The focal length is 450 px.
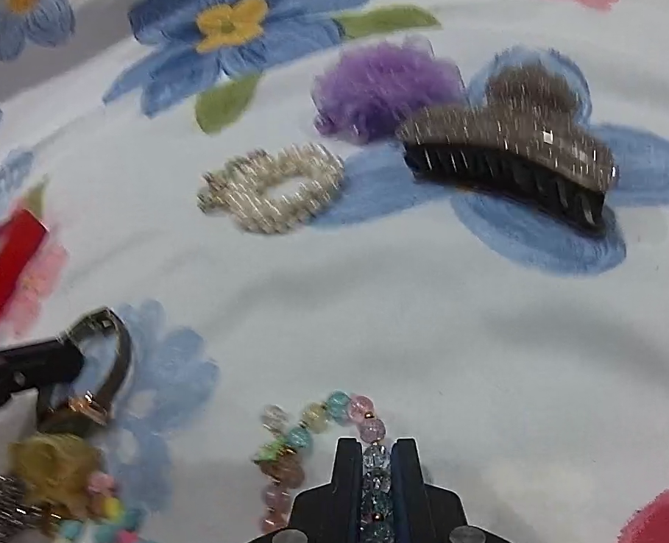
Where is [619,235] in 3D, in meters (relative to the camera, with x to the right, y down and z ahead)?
(0.105, -0.017, 0.145)

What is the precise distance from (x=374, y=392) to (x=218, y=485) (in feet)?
0.208

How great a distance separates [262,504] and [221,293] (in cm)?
9.3

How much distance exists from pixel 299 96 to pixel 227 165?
0.222 ft

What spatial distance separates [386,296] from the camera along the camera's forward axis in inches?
6.29

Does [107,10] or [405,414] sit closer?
[405,414]

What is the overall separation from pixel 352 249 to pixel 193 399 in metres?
0.085

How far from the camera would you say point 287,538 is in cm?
7.5

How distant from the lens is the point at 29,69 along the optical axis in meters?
0.441

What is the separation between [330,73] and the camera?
9.33 inches

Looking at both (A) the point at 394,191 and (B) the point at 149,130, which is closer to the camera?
(A) the point at 394,191

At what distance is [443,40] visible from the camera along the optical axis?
274 millimetres

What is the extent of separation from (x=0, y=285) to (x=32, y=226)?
0.056 meters

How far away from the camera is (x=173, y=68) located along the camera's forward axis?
0.387 meters

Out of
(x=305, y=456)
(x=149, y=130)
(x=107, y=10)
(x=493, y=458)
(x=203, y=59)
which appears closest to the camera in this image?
(x=493, y=458)

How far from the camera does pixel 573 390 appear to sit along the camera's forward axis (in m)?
0.119

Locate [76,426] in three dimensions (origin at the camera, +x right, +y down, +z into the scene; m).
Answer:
(-0.119, 0.065, 0.173)

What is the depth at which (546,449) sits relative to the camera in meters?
0.111

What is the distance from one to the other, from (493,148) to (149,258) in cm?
17.6

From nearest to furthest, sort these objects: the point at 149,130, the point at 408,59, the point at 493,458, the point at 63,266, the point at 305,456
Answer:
the point at 493,458, the point at 305,456, the point at 408,59, the point at 63,266, the point at 149,130

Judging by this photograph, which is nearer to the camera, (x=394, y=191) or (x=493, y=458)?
(x=493, y=458)

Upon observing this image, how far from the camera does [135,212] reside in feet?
0.863

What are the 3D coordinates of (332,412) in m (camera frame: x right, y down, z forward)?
(-0.001, 0.046, 0.142)
